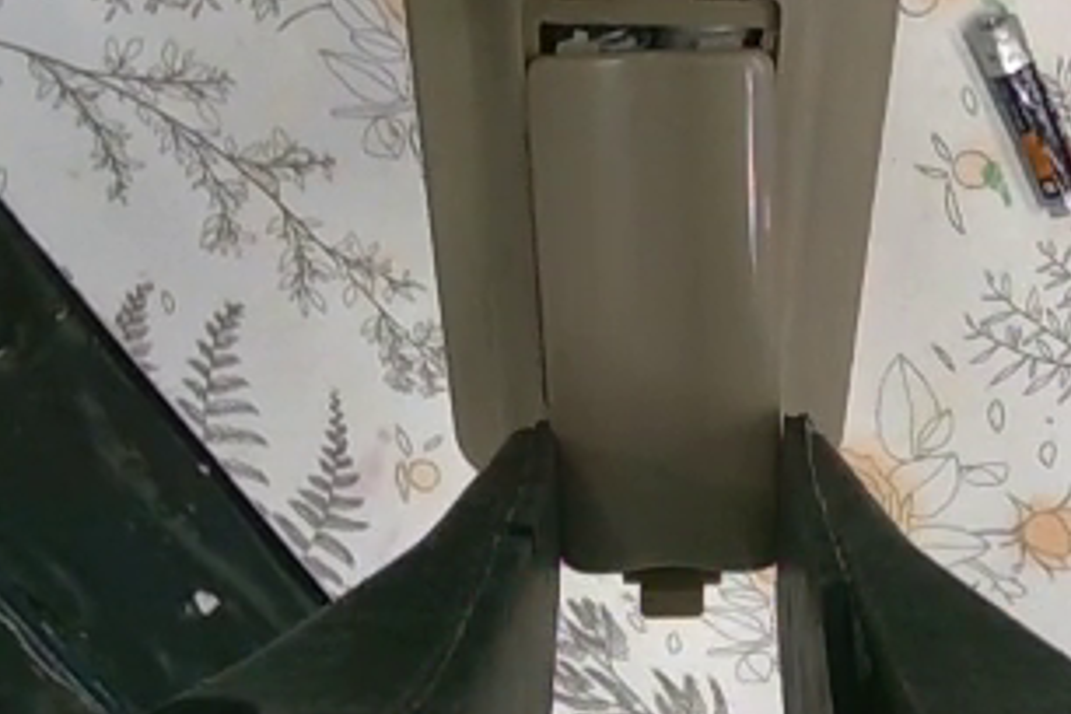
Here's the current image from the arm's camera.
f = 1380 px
Query: How broad is the smooth cover at (663, 253)?
Result: 2.3 cm
Query: Quick one: depth of the smooth cover at (663, 253)?
Result: 13.6 cm
Query: How long is the smooth cover at (663, 253) at its longest point?
Result: 5.3 cm
